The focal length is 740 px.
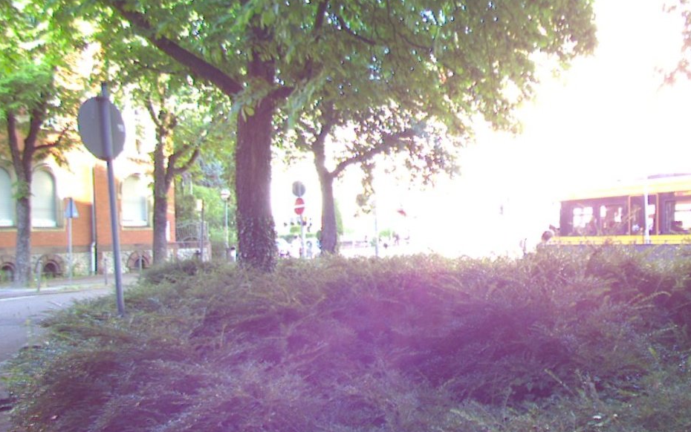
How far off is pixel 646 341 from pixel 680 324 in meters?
1.08

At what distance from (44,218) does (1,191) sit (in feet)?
7.26

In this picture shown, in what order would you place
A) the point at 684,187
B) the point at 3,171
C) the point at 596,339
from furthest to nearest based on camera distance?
the point at 3,171
the point at 684,187
the point at 596,339

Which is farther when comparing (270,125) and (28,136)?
(28,136)

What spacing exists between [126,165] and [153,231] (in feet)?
14.3

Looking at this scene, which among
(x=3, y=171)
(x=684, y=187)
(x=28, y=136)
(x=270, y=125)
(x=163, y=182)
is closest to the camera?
(x=270, y=125)

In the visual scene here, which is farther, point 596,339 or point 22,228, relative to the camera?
point 22,228

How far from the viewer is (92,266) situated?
34.1 m

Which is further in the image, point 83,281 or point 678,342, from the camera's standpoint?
point 83,281

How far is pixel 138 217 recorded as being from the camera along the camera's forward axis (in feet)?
120

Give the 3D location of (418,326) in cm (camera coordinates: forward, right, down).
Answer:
(534, 54, 78)

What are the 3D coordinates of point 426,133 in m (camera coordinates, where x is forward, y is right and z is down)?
(21.32, 2.40, -2.30)

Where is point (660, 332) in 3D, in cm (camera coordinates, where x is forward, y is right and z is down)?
(544, 243, 88)

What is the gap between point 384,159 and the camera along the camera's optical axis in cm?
2420

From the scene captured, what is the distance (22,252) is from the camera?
27.3 m

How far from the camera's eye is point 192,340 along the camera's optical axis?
5498 millimetres

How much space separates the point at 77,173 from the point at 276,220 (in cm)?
2214

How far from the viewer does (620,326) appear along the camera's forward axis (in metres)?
5.02

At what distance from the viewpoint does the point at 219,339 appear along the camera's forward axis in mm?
5487

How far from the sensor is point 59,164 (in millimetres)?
28828

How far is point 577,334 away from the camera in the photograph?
15.5 feet

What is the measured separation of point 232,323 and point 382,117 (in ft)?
53.6

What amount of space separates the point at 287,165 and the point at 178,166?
545 inches
